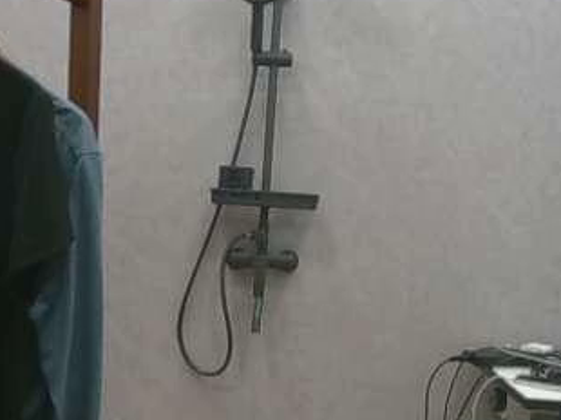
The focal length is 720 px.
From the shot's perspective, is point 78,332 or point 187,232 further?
point 187,232

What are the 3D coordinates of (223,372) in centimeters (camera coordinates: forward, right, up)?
(196.3, -16.0, -45.5)

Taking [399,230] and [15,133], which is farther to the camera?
[399,230]

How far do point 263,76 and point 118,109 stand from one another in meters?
0.404

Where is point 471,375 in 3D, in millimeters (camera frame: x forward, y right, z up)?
(1932, 521, -454)

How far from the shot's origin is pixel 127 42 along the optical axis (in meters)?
1.964

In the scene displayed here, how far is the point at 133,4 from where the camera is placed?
1.963 metres

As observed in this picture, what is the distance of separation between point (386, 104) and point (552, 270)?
0.639 m

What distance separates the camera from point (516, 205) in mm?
1949

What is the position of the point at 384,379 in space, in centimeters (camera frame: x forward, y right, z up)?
(195.7, 28.8, -47.1)

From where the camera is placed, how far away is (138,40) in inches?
77.31

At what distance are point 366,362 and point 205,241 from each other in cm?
55.7

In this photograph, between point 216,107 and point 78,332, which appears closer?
point 78,332

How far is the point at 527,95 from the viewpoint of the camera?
1.947 m

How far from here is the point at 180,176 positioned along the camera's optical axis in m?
1.963

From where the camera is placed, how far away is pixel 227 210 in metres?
1.955

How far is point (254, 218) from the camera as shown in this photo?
6.408ft

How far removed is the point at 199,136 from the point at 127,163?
8.39 inches

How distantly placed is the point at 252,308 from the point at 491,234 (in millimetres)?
680

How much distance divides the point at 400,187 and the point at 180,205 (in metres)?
0.603

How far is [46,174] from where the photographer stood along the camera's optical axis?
29.14 inches
